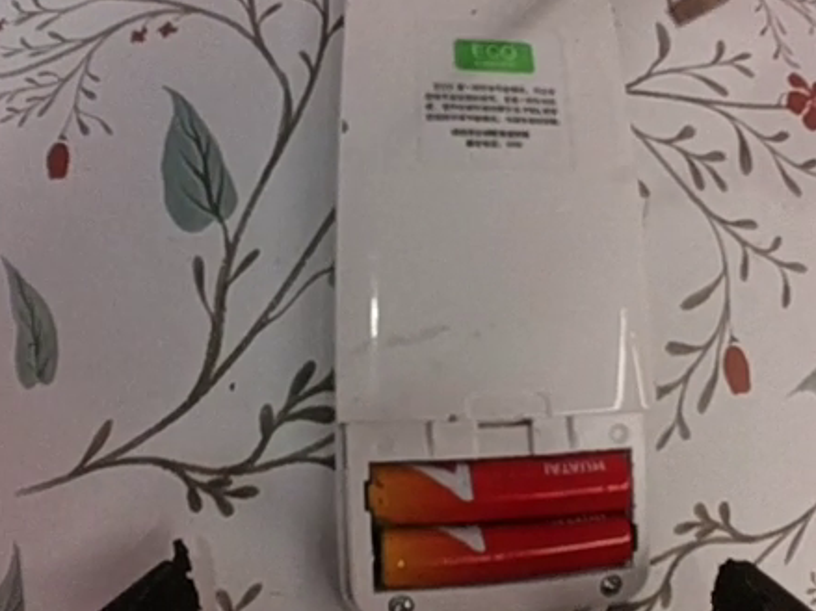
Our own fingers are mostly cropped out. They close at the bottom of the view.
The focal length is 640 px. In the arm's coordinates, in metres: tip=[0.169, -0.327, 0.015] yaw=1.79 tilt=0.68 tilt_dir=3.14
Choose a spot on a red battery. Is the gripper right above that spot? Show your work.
Red battery: at (536, 487)
Going straight down, the gripper lands at: (455, 603)
Offset right in the picture ≈ 0.014 m
Offset up in the picture ≈ 0.020 m
Picture right, in the arm's axes = (cos(yaw), sin(yaw)) = (cos(1.79), sin(1.79)) = (-0.217, 0.976)
Picture up, in the arm's axes = (-sin(yaw), cos(yaw)) = (-0.976, -0.217)
Move = offset right × picture right + offset up × picture up = 0.014 × (-0.217, 0.976) + 0.020 × (-0.976, -0.217) = (-0.023, 0.009) m
New position = tip + move = (0.169, -0.327) + (-0.023, 0.009) = (0.146, -0.318) m
Distance to move = √((-0.023)² + 0.009²) = 0.025 m
Lined up (within 0.02 m)? 0.025 ≥ 0.02, so no
